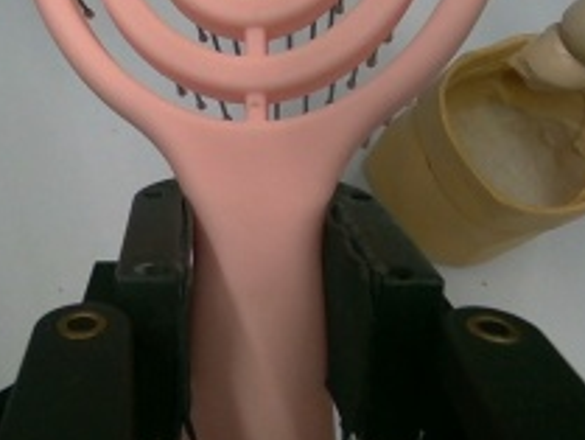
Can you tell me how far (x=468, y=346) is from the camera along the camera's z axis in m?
0.066

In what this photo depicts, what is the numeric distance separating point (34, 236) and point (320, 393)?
0.636ft

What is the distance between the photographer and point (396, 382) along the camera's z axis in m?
0.071

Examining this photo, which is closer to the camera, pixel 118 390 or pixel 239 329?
pixel 118 390

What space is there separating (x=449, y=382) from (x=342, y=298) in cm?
1.5

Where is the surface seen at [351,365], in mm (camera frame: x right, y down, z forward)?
(6, 16, 72)

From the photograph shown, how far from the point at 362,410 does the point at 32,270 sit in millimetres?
198

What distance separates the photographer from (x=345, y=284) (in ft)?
0.242

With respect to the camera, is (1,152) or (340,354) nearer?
(340,354)

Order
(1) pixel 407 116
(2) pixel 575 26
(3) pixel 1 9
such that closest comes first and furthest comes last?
(2) pixel 575 26
(1) pixel 407 116
(3) pixel 1 9

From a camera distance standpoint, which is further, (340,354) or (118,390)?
(340,354)

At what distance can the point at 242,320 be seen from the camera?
0.075 m

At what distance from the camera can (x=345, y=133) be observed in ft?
0.255

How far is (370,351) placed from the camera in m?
0.069

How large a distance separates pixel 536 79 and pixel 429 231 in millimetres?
66

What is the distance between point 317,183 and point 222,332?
22mm

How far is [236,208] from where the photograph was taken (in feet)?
0.249

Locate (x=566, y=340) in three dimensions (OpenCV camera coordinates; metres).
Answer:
(0.115, 0.051, 0.286)

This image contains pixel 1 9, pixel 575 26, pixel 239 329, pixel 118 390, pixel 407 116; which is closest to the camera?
pixel 118 390

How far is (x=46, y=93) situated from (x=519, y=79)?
195mm

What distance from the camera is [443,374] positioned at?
6.8cm

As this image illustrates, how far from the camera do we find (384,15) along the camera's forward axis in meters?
0.075

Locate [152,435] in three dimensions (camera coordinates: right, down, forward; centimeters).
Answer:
(-1.6, 2.4, 6.8)
